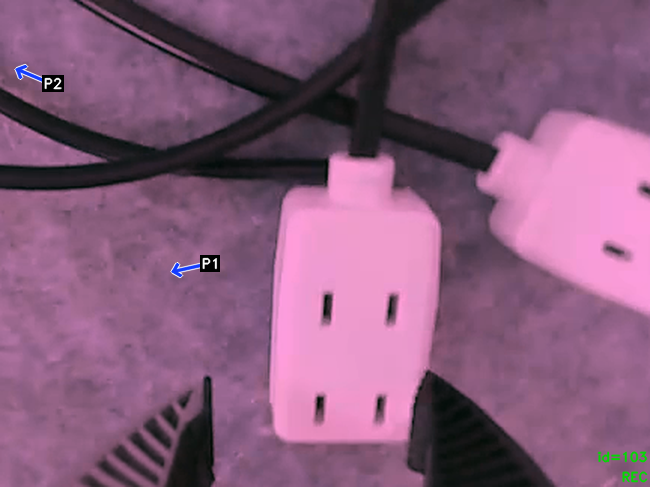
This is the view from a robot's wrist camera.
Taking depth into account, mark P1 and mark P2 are 1.9 inches apart.
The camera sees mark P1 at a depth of 5.6 inches.
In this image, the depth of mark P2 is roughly 5.0 inches.
